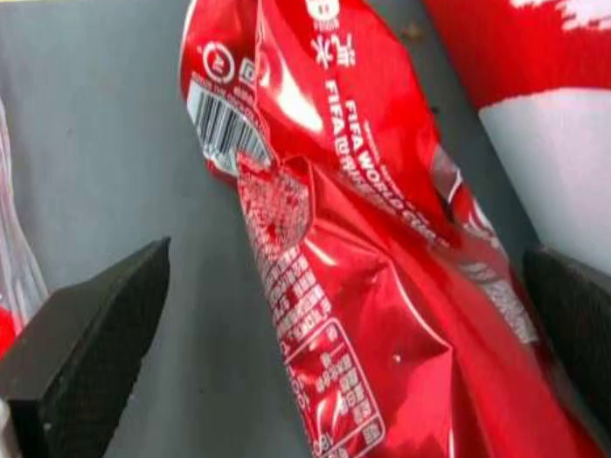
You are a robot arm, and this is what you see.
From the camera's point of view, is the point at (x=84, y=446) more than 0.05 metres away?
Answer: yes
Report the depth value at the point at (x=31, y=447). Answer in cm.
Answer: 7.0 centimetres
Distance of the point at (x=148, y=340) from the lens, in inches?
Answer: 4.2 inches
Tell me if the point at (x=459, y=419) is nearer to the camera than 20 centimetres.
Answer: yes
